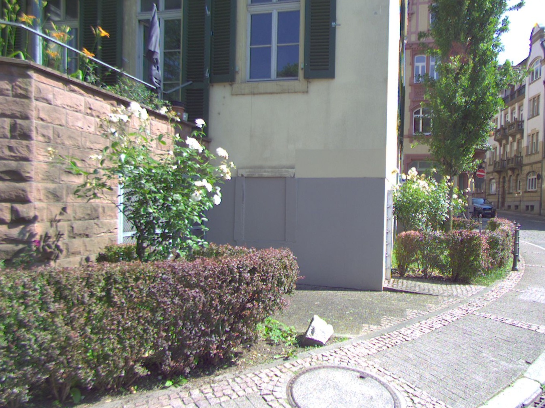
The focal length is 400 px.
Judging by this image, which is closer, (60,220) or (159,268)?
(60,220)

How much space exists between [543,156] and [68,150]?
39.9 m

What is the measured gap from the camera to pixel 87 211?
4.47 meters

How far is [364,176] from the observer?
6154 mm

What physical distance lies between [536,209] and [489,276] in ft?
115

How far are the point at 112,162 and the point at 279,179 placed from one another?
9.17ft

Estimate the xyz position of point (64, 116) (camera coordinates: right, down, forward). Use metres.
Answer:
(-2.03, -0.83, 4.21)

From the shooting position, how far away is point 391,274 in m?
6.64

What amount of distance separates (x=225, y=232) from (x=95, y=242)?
102 inches

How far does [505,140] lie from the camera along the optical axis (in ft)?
140

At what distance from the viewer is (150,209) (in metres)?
3.36

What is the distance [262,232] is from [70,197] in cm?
311

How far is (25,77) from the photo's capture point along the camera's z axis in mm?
3872

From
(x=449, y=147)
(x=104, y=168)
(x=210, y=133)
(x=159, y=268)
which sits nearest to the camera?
(x=104, y=168)

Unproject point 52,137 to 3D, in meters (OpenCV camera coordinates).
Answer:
(-2.08, -0.61, 4.08)

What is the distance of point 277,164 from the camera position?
21.8 feet

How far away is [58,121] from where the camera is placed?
415 centimetres

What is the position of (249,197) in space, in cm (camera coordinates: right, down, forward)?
(-37, -10, 677)

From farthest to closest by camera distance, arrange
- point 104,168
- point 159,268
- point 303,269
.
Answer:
point 303,269 > point 159,268 > point 104,168

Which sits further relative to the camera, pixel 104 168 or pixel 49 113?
pixel 49 113

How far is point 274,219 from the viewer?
262 inches

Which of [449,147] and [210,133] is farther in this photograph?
[449,147]

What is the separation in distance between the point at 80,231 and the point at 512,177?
4595cm
